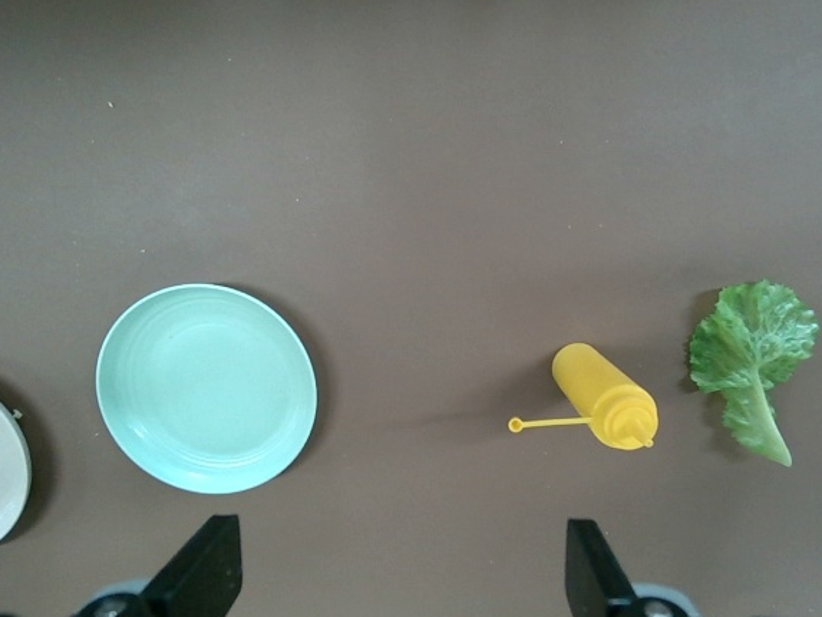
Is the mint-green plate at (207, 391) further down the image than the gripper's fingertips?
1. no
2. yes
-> 1
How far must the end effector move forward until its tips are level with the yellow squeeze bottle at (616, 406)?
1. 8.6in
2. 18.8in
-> 1
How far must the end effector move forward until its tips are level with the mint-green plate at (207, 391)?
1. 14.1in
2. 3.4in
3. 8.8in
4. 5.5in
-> 1
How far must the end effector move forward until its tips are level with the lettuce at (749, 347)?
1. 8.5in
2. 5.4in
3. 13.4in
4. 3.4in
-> 3
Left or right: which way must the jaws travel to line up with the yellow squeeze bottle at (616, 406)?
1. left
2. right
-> 2
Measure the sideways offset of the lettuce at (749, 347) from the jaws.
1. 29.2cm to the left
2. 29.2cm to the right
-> 2
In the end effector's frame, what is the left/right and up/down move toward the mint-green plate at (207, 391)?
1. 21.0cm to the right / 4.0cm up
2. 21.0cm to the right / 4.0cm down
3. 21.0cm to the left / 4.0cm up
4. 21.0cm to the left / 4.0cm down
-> 4
